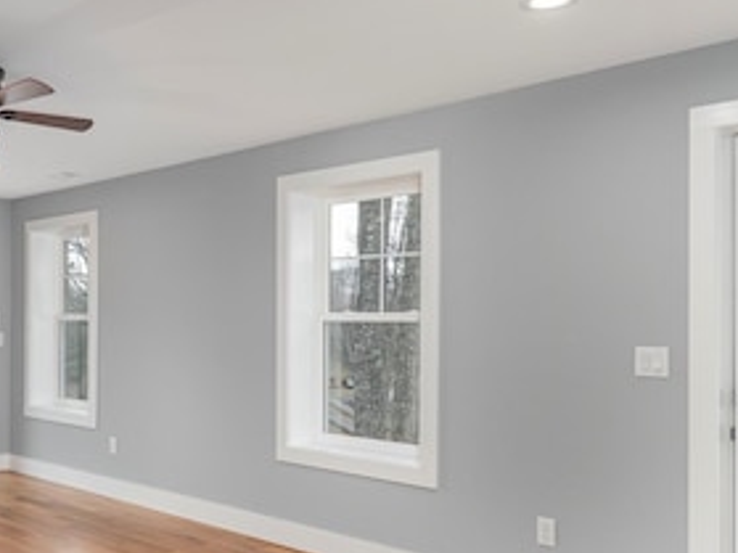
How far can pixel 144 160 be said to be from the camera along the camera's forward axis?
542cm

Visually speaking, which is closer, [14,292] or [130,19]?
[130,19]

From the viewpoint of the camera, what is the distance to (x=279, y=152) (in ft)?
16.6

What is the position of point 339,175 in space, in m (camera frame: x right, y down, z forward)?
(-0.19, -0.56, 4.76)

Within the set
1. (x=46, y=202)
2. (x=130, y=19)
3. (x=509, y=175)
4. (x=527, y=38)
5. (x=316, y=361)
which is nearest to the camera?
(x=130, y=19)

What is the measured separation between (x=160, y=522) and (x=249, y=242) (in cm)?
196

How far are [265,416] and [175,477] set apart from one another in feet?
3.27

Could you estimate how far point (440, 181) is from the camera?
14.4 ft

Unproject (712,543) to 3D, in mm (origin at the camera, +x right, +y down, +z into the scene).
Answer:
(1296, 1057, 3557)

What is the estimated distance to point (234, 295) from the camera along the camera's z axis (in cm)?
525

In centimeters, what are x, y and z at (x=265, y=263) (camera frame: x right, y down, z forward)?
(-66, -8, 507)

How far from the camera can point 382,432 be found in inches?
188

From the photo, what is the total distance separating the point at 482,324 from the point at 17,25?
2541mm

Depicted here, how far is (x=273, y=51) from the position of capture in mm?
3385

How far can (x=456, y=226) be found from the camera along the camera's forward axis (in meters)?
4.33

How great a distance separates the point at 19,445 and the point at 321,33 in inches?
202

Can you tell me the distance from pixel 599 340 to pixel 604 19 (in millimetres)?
1353

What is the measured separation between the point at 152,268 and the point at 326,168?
5.55 ft

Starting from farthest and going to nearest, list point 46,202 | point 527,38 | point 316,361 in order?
point 46,202
point 316,361
point 527,38

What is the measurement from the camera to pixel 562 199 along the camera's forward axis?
402 cm

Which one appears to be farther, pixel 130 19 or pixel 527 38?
pixel 527 38

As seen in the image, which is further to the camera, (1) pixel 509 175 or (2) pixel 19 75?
(1) pixel 509 175

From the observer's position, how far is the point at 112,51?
3.23 metres
